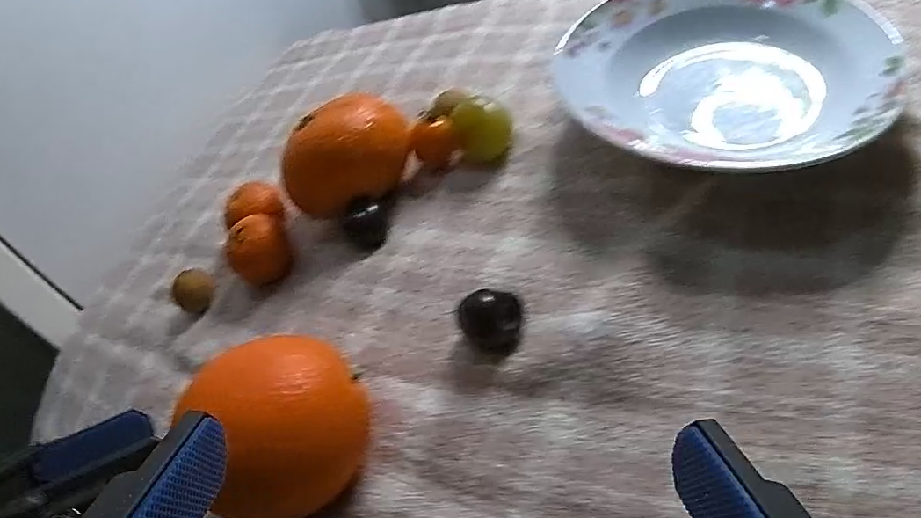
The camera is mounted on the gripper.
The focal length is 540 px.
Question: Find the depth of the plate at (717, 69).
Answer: The image puts the plate at (717, 69) at a depth of 0.254 metres.

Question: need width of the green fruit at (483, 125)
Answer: The green fruit at (483, 125) measures 0.029 metres across.

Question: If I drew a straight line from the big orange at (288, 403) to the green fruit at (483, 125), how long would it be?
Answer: A straight line from the big orange at (288, 403) to the green fruit at (483, 125) would be 0.172 metres long.

